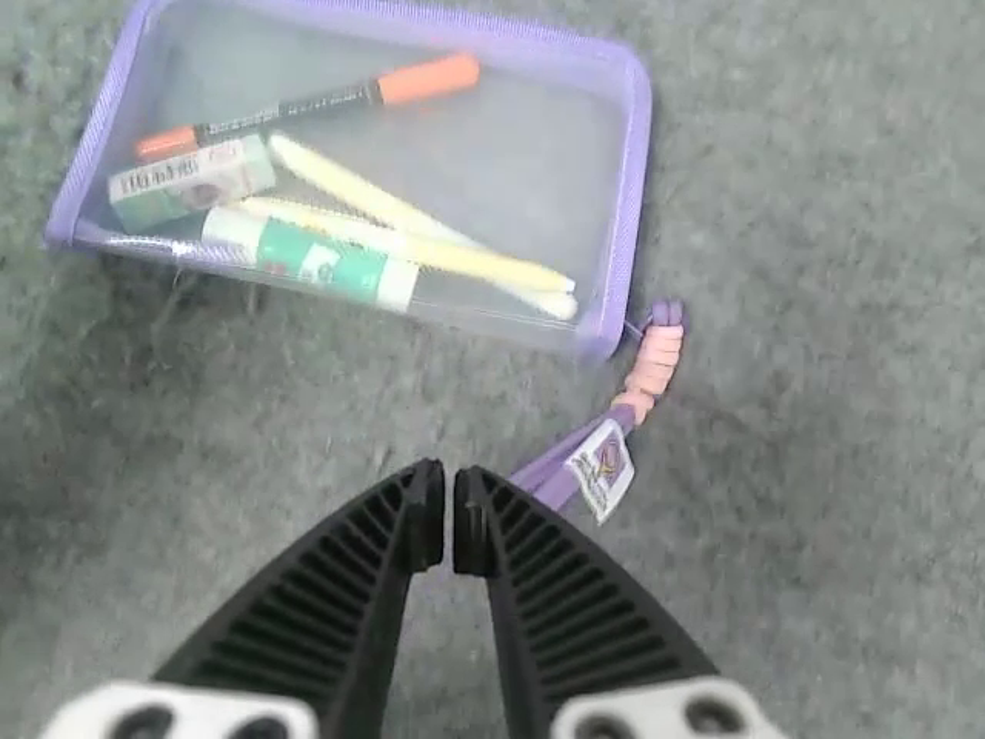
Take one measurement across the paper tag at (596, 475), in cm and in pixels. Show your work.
Physical size ≈ 2.5 cm
Edges: (578, 486), (629, 457)
Apparent size = √((629 - 578)² + (486 - 457)²) = 59 px
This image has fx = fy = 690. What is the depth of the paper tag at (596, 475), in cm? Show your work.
Distance = focal length · physical size / apparent size = 690 · 2.5 / 59 = 29.2 cm
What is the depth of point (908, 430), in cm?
31.0
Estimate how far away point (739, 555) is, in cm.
29.1
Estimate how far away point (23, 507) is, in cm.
26.0
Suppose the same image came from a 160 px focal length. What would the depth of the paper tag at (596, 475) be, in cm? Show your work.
Distance = focal length · physical size / apparent size = 160 · 2.5 / 59 = 6.8 cm
